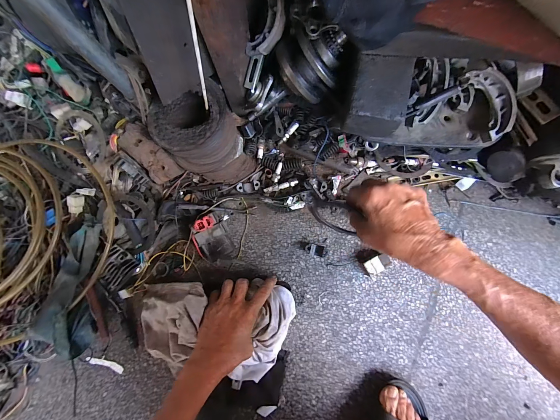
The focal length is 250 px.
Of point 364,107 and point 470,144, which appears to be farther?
point 470,144

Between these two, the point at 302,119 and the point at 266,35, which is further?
the point at 302,119

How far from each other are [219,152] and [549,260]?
0.623 m

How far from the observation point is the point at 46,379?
44.6cm

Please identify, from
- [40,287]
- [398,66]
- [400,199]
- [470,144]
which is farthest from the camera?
[40,287]

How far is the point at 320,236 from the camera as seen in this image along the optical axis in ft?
1.537

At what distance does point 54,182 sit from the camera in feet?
1.459

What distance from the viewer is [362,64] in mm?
319

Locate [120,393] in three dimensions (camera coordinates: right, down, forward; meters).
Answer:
(-0.286, 0.328, 0.441)

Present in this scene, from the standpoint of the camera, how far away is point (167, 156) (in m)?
0.420

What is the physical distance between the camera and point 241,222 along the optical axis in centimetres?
47.6

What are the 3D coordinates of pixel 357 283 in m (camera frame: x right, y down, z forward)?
(0.143, 0.136, 0.455)

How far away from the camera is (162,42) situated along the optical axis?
0.967 ft

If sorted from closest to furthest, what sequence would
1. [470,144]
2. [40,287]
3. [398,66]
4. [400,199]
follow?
[400,199] → [398,66] → [470,144] → [40,287]

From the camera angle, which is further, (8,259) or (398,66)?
(8,259)

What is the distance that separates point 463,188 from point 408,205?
0.286m

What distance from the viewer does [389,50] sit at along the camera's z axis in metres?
0.311

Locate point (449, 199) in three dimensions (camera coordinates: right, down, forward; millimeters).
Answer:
(323, -20, 471)

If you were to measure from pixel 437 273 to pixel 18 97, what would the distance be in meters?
0.703

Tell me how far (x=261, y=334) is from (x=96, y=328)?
29.5 cm

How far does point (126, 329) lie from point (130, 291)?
68 mm

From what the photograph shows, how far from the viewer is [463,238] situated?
0.461 meters

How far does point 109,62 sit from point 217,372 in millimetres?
405
